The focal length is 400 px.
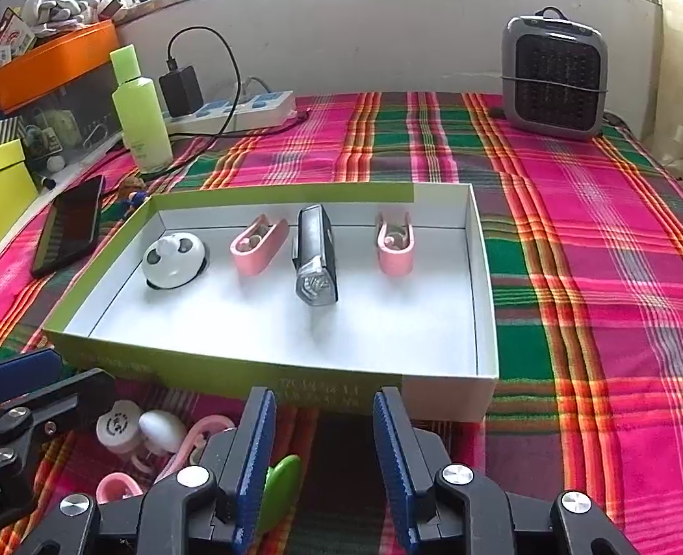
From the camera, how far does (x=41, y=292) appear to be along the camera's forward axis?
27.7 centimetres

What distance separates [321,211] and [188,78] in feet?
1.23

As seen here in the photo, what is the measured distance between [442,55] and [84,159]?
594 mm

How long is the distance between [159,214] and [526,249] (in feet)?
0.91

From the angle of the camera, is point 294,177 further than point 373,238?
Yes

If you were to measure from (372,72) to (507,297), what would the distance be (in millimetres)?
500

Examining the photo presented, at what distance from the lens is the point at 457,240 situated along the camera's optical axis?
25.3 centimetres

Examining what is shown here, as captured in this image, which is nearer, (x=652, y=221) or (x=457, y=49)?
(x=652, y=221)

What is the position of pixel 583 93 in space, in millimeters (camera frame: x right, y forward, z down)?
(252, 328, -194)

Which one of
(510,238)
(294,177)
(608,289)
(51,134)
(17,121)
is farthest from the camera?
(51,134)

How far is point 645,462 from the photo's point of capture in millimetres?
128

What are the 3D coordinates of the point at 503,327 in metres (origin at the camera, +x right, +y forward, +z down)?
(0.086, 0.199, 0.026)

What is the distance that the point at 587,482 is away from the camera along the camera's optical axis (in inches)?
5.12

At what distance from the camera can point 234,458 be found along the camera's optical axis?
8.3 cm

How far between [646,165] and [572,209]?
179 millimetres

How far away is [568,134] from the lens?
1.207ft

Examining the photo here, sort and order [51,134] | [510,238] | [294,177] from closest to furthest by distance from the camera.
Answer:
[510,238]
[294,177]
[51,134]

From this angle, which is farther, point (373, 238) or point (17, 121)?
point (17, 121)

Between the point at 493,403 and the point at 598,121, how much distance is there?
13.97 inches

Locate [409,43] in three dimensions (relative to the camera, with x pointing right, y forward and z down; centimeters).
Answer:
(11.0, 54.1, -36.5)

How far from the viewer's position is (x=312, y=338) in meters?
0.21

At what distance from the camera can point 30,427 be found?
93mm

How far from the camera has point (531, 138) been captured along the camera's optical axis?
0.38 m
